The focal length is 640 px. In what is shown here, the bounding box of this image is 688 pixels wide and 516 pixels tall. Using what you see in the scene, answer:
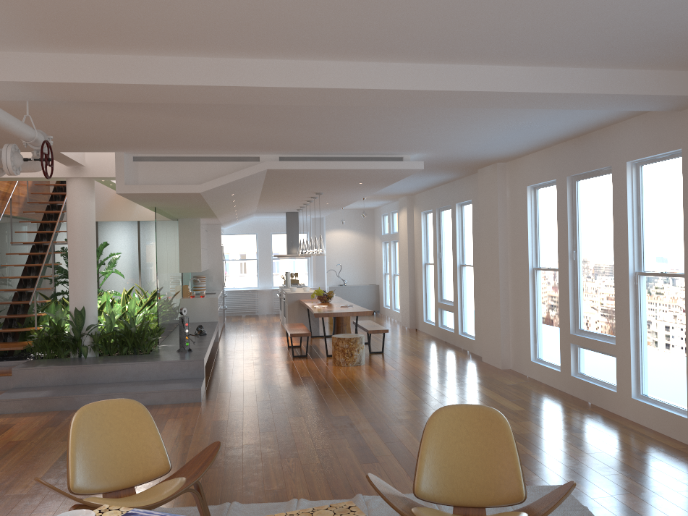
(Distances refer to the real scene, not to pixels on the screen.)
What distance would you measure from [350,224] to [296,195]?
6.40 m

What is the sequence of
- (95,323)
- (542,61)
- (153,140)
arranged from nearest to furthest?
(542,61) < (153,140) < (95,323)

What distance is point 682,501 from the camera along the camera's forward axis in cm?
392

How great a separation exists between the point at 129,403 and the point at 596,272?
4.66 metres

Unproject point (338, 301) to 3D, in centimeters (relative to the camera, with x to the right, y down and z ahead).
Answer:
(-10, 78, 1157)

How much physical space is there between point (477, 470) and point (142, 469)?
1.88 metres

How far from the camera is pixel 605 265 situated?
246 inches

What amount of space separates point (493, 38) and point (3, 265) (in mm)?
8045

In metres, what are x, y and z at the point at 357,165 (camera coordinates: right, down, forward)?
(0.16, -1.06, 7.31)

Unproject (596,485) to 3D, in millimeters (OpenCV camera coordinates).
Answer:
(1668, 1500, 4218)

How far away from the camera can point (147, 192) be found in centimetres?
695

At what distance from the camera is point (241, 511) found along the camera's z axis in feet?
13.0

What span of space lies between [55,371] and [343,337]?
3628 millimetres

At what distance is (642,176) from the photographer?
18.7ft

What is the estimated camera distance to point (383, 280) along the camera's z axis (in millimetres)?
16037

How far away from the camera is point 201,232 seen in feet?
39.2

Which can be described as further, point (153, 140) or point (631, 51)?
point (153, 140)

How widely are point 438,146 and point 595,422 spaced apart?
10.5 ft

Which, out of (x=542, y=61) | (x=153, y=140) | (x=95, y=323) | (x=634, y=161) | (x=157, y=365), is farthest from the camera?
(x=95, y=323)

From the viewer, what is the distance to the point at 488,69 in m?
4.25

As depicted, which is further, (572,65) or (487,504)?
(572,65)

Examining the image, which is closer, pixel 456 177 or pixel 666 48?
pixel 666 48

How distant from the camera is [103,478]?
3.57 meters
